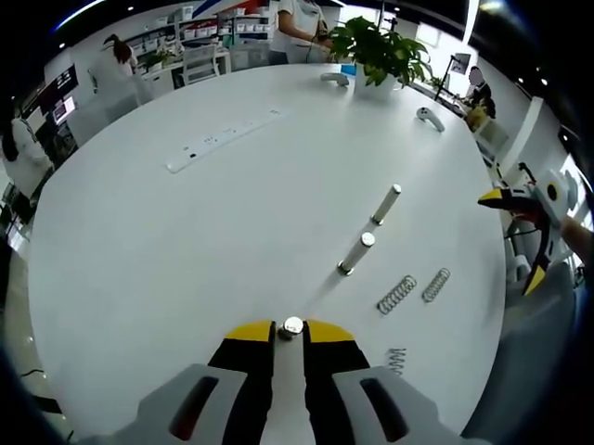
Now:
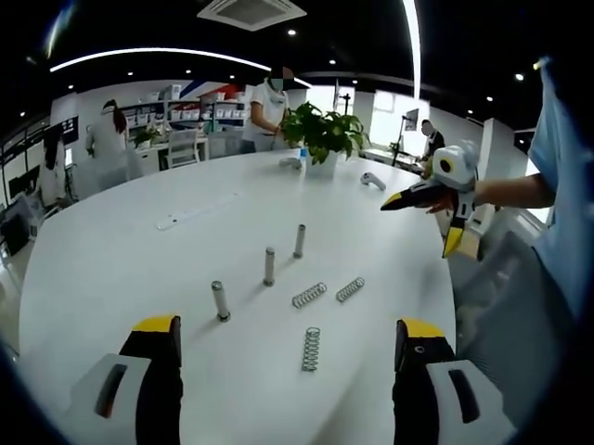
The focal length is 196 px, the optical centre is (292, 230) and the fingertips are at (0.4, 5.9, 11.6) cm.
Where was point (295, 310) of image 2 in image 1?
[379, 314]
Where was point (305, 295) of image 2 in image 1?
[394, 296]
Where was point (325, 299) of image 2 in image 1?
[411, 299]
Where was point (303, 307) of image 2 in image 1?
[389, 312]
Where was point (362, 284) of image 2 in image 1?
[447, 276]
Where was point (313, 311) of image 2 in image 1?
[399, 317]
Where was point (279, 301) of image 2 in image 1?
[361, 301]
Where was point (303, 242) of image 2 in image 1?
[390, 207]
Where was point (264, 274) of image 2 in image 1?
[342, 260]
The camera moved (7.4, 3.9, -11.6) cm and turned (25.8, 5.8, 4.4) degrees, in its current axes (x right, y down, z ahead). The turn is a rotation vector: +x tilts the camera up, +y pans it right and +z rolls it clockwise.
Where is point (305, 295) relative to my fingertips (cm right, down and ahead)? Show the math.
In image 1: (394, 296)
Lens distortion: noticeable, but triangulation still works here
With the camera's turn undone = (394, 296) rotated by (-25.8, -5.8, -4.4) degrees = (405, 403)
Shift in y = 403 − 295 = 108 px
Pixels from centre = 403 − 230 = 173 px
Depth = (focal length × move down − pixels from centre × move ahead) ÷ shift = (196 × 3.9 − 173 × (-11.6)) ÷ 108 = (764.4 − (-2006.8)) ÷ 108 = 2771.2 ÷ 108 = 25.7 cm
Right of the camera ≈ 1.8 cm
Down from the camera ≈ 8.8 cm
Offset = (right, down, depth) − fingertips = (1.8, 8.8, 25.7) − (0.4, 5.9, 11.6) = (1.4, 2.9, 14.1) cm
Would the fingertips close on that exact spot? no
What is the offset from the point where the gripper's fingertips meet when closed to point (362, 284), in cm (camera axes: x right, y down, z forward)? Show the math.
In image 1: (447, 276)
Lens distortion: too large to triangulate
Depth ≈ 27.4 cm
Right of the camera ≈ 10.6 cm
Down from the camera ≈ 8.1 cm
Offset = (right, down, depth) − fingertips = (10.6, 8.1, 27.4) − (0.4, 5.9, 11.6) = (10.2, 2.2, 15.8) cm
Would the fingertips close on that exact spot? no
